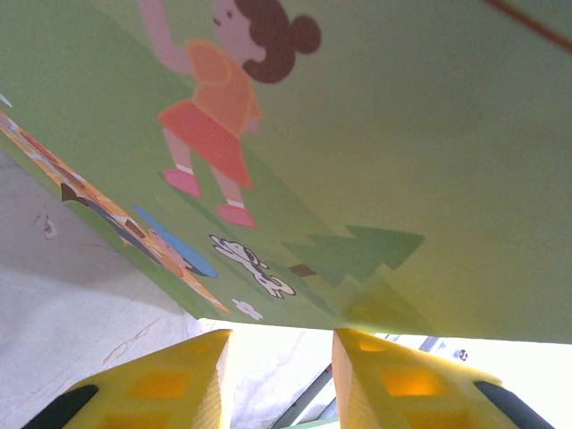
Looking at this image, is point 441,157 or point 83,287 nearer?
point 441,157

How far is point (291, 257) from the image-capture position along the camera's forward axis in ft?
0.256

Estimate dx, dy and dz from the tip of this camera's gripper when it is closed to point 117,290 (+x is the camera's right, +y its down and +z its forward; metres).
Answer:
(-0.088, 0.005, 0.093)

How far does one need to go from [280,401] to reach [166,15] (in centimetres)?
22.4

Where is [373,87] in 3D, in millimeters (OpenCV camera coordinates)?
(10, -14, 37)

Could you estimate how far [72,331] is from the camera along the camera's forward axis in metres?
0.172

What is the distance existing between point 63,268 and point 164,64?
162mm

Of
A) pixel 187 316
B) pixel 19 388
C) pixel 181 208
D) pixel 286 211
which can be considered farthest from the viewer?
pixel 187 316

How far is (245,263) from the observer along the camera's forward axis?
9.6 centimetres

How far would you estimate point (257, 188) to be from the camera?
6.3 centimetres

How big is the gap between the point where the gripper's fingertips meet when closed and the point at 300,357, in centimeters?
15.0

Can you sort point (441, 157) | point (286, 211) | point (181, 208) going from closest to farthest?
point (441, 157) → point (286, 211) → point (181, 208)

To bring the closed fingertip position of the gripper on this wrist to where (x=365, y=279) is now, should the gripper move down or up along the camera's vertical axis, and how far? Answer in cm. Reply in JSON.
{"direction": "up", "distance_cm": 2.3}

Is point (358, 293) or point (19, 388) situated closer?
point (358, 293)

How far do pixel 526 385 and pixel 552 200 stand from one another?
409mm

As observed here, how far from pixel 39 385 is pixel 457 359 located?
0.299 m

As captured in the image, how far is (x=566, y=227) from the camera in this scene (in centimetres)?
4.0

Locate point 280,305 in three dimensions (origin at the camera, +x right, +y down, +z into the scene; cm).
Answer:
(0.0, 2.8, 10.8)

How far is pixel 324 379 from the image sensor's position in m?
0.237

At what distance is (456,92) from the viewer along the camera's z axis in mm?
33

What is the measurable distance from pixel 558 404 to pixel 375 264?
44.5 centimetres

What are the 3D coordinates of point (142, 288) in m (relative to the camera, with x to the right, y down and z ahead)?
(-0.076, 0.040, 0.192)

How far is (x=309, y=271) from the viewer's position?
0.256ft

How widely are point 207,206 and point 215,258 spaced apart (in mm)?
30

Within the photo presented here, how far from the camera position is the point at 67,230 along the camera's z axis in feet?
0.590

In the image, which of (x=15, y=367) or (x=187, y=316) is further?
(x=187, y=316)

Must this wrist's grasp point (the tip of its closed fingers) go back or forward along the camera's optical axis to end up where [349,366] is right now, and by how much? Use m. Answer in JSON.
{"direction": "back", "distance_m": 0.020}
